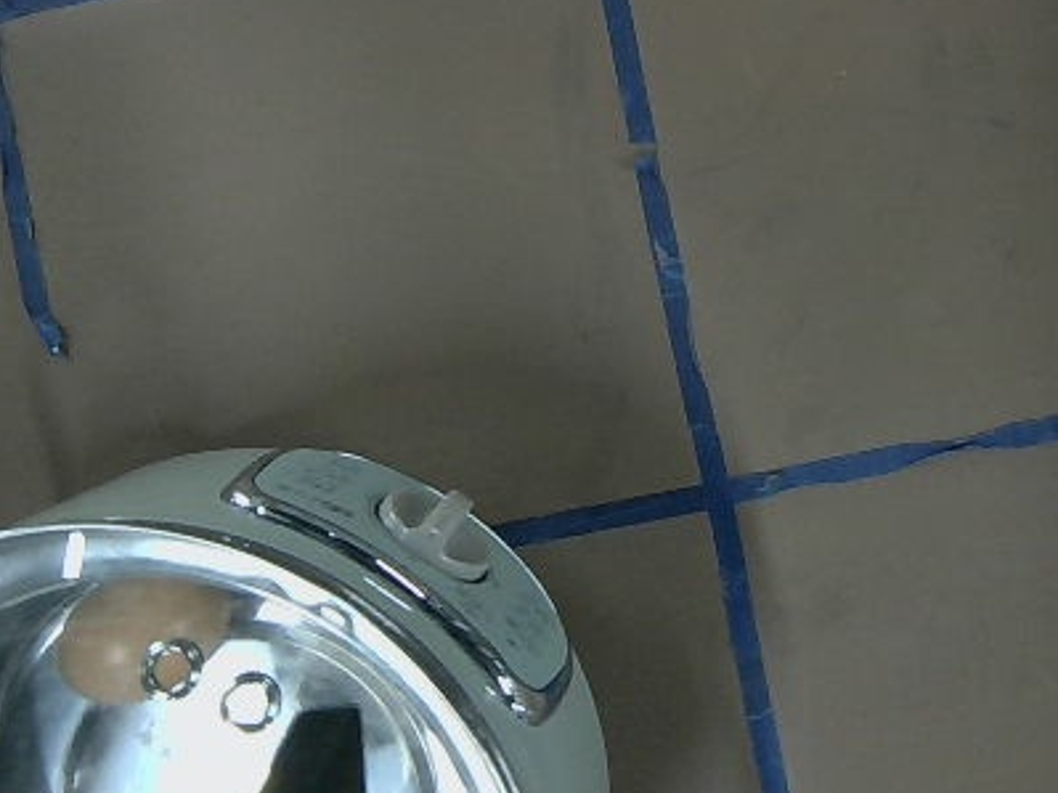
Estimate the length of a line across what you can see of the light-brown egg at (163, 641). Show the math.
True span ≈ 5.1 cm
Endpoints: (59, 641), (221, 641)
Apparent span = 221 − 59 = 162 px
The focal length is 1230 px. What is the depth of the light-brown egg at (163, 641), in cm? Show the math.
Depth = focal length × true span / apparent span = 1230 × 5.1 / 162 = 38.7 cm
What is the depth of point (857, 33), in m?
0.451
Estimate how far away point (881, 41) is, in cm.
45.1
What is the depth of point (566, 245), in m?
0.458
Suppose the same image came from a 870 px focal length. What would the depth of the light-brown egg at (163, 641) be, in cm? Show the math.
Depth = focal length × true span / apparent span = 870 × 5.1 / 162 = 27.4 cm
